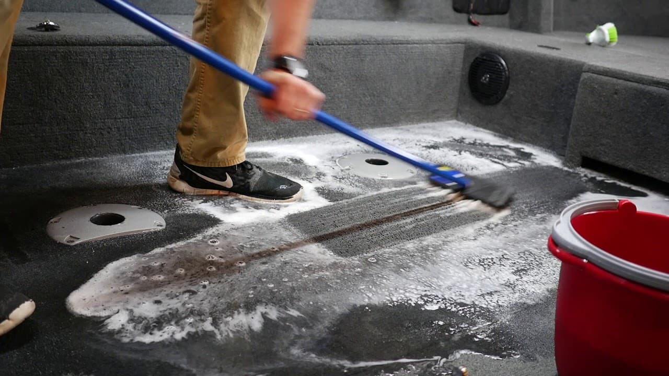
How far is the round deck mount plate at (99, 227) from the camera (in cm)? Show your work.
Opposite edges: (47, 233), (159, 214)
Actual size parallel to the image plane ≈ 24.8 cm
Size in the image = √((159 − 47)² + (233 − 214)²) = 114 px
Focal length ≈ 580 px
Distance from the camera = focal length × actual size ÷ size in the image = 580 × 24.8 ÷ 114 = 126.2 cm
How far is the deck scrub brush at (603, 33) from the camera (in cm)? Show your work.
Opposite edges: (585, 36), (618, 36)
Actual size parallel to the image plane ≈ 13.0 cm
Size in the image = 618 − 585 = 33 px
Distance from the camera = focal length × actual size ÷ size in the image = 580 × 13.0 ÷ 33 = 228.5 cm
